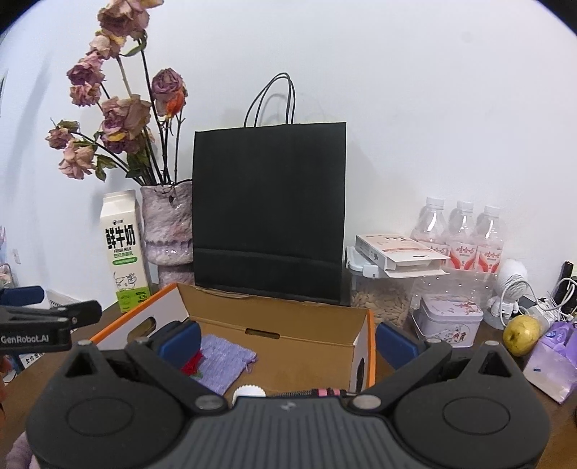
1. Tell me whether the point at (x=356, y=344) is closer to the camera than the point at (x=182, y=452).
no
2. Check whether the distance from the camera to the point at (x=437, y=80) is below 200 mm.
no
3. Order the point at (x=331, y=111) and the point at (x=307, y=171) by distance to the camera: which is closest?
the point at (x=307, y=171)
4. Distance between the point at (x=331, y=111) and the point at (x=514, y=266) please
452 mm
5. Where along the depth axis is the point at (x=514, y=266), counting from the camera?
379 mm
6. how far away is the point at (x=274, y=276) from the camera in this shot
422 mm
